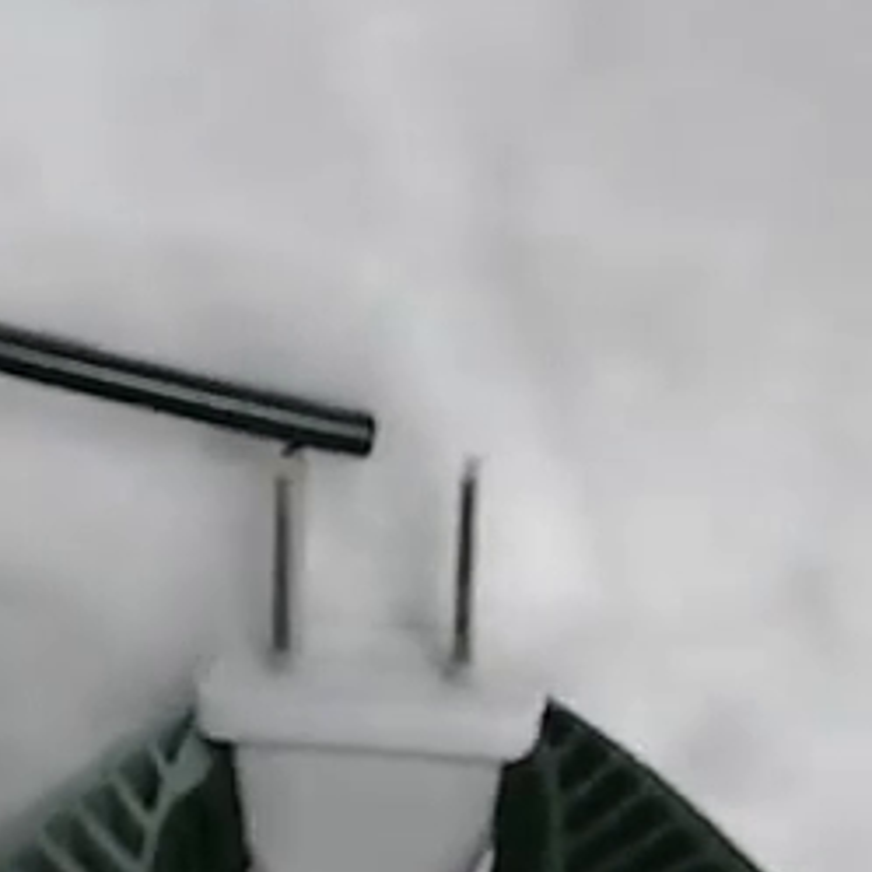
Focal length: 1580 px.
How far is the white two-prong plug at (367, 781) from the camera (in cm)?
11.9
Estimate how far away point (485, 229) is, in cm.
11.0
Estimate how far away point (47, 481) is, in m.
0.12
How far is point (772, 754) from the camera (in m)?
0.13
